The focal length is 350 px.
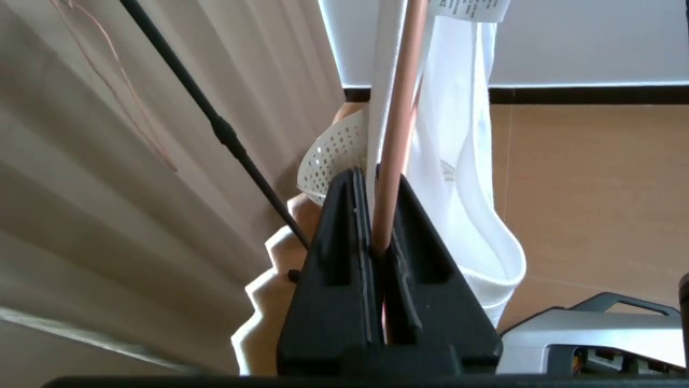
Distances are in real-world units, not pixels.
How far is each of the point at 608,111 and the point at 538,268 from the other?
0.756 m

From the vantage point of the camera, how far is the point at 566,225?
1.150 m

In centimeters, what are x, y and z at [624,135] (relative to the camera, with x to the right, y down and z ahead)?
(104.8, -22.0, 128.1)

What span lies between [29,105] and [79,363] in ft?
1.637

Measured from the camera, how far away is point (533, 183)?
127.8 cm

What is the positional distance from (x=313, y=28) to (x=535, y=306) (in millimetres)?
1279

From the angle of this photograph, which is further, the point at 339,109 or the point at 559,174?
the point at 339,109

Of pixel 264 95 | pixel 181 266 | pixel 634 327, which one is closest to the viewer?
pixel 634 327

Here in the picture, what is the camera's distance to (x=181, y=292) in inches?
36.83

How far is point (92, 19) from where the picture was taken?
63.6 cm

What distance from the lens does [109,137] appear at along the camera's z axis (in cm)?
69.6

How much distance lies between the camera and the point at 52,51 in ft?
1.925

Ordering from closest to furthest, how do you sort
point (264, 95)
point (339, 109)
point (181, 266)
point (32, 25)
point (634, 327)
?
1. point (32, 25)
2. point (634, 327)
3. point (181, 266)
4. point (264, 95)
5. point (339, 109)

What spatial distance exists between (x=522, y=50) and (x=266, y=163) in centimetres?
108.3

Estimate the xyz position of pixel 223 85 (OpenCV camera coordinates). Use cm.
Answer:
(-32.9, -30.3, 97.0)

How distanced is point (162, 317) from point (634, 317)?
106.9cm

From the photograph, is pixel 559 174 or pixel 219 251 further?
pixel 559 174

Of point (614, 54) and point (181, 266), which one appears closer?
point (181, 266)

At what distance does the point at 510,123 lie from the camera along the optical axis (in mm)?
1478

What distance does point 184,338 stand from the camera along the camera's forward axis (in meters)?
0.954

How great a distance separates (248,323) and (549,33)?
152.3cm

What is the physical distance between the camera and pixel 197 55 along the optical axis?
871 mm

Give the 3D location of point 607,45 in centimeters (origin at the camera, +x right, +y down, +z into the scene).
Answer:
(96.3, -53.9, 125.3)
